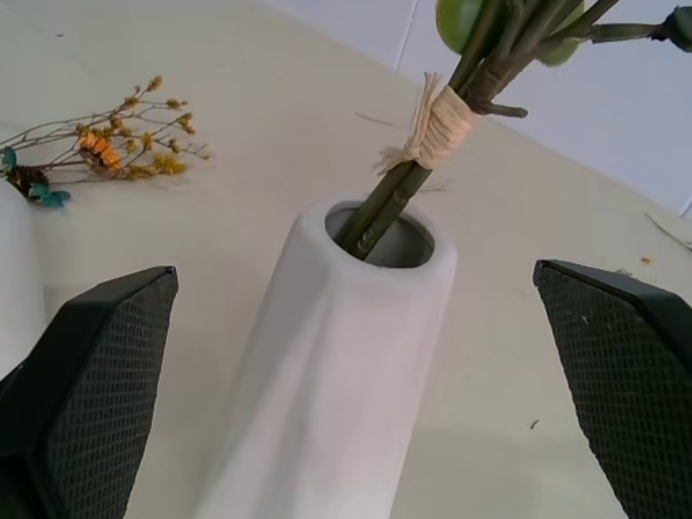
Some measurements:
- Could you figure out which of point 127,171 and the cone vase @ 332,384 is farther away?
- Point 127,171
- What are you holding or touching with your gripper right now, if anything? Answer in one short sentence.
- The gripper is open and isn't holding or touching anything.
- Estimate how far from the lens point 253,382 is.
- 0.179 meters
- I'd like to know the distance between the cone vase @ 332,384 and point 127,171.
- 0.302 meters
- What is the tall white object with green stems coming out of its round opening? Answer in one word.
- Vase
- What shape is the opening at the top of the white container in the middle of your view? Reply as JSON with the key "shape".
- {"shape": "round"}
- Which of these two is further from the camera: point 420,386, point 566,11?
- Point 420,386
